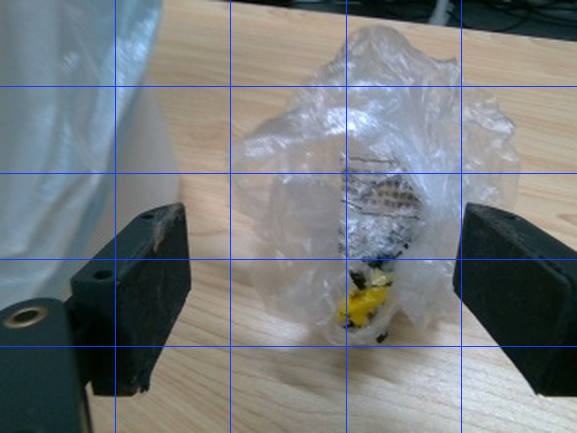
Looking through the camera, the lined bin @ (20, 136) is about 0.085 metres away.
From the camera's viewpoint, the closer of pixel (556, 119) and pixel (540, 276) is pixel (540, 276).
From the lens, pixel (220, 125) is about 0.253 metres away.
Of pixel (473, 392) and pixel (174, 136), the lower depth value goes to pixel (473, 392).
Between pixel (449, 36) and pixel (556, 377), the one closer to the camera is pixel (556, 377).
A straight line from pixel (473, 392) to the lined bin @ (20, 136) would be 0.164 metres long.
